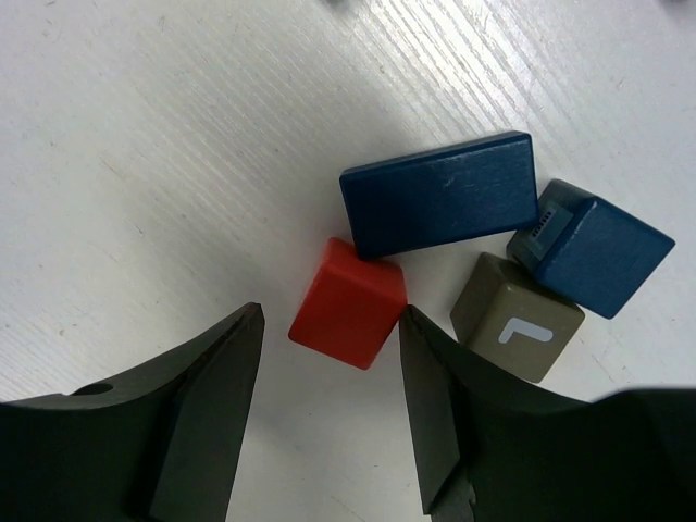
how far is it the surface at (181, 325) to the surface at (165, 215) That's roughly 46 mm.
Which sits in front relative to the camera, the long blue brick @ (442, 195) or the surface at (281, 463)? The long blue brick @ (442, 195), it seems.
The red cube @ (348, 302) — depth? Roughly 133 mm from the viewpoint.
Is the surface at (28, 223) farther from the camera than the surface at (658, 147), or is it the other way around? The more distant is the surface at (28, 223).
